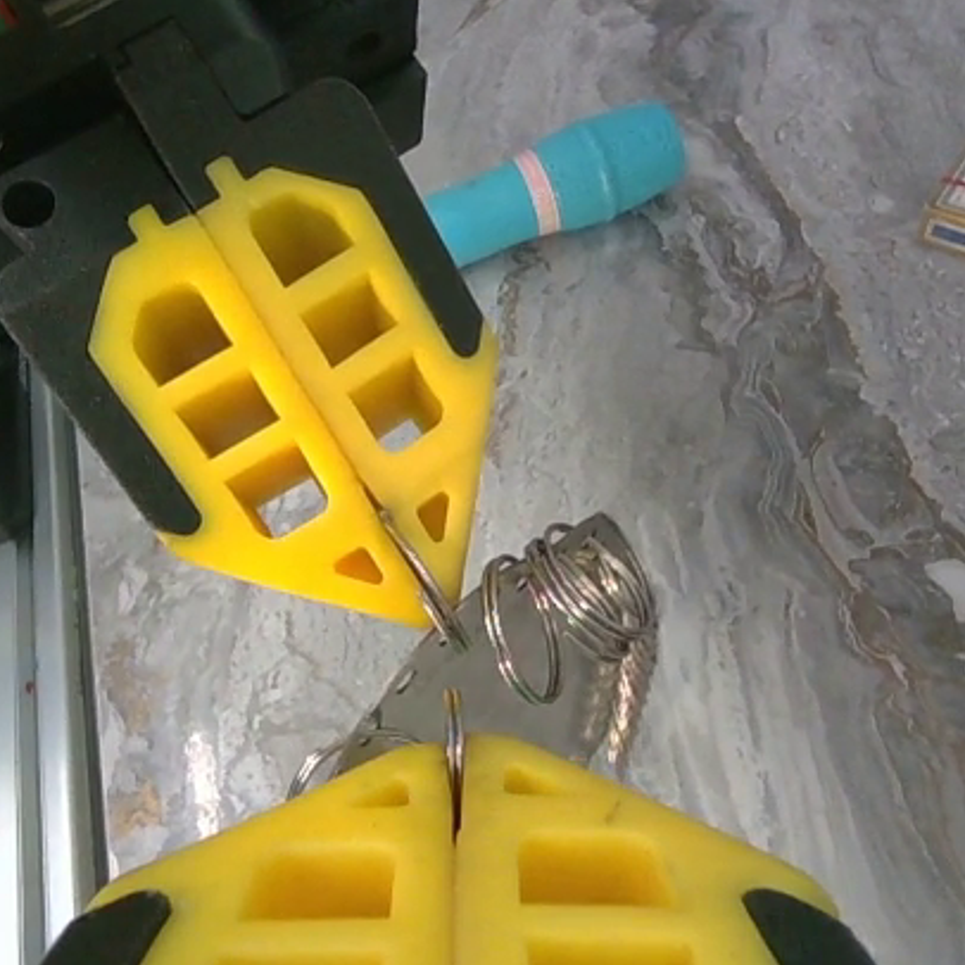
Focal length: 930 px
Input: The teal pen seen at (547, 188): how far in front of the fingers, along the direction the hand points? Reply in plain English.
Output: The teal pen seen at (547, 188) is 32.9cm ahead.
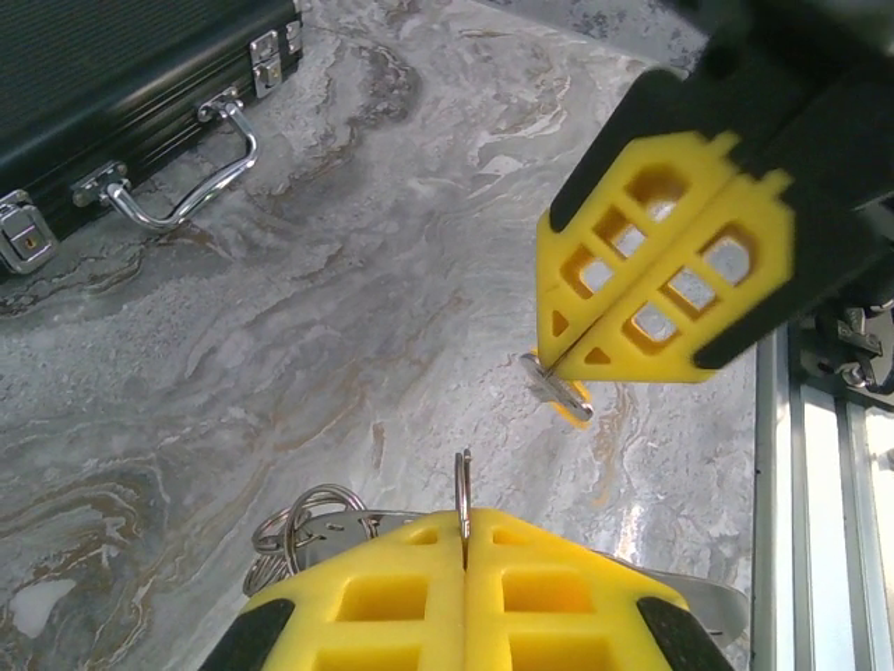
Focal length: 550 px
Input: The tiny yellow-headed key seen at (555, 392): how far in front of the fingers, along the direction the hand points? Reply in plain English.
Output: The tiny yellow-headed key seen at (555, 392) is 5.1cm ahead.
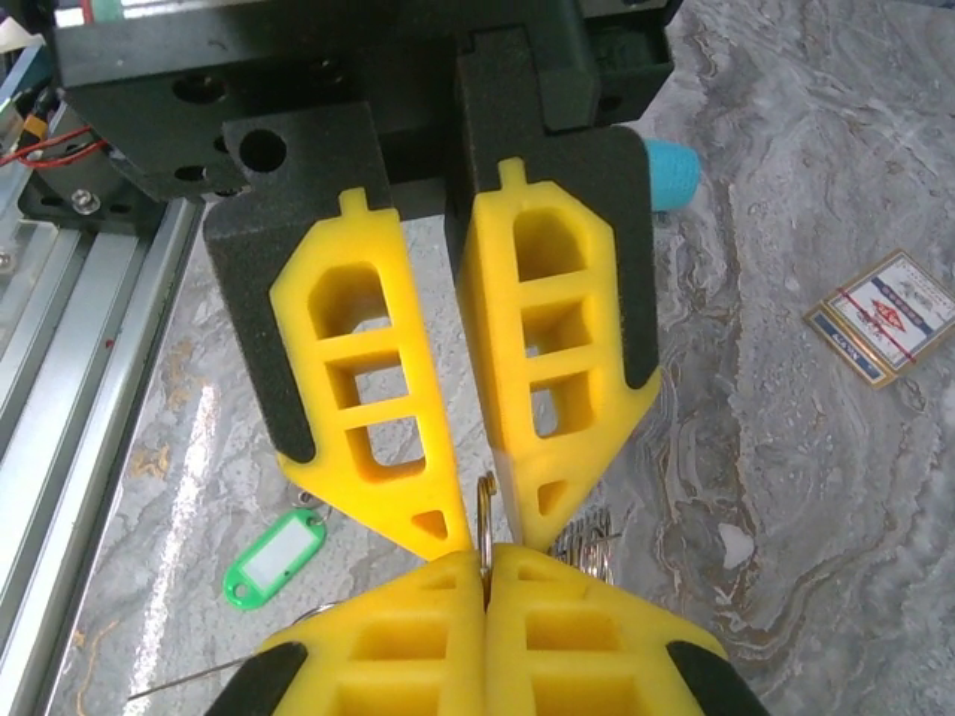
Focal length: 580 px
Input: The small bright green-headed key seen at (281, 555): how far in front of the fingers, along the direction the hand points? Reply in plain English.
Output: The small bright green-headed key seen at (281, 555) is 12.2cm ahead.
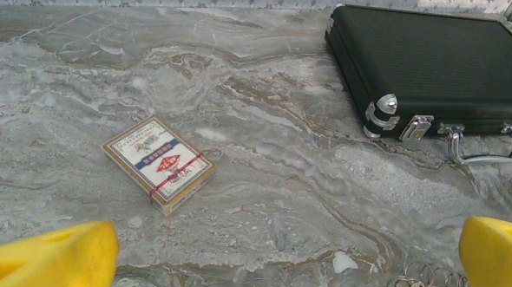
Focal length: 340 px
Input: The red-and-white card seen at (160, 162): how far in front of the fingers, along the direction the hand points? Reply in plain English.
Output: The red-and-white card seen at (160, 162) is 18.5cm ahead.
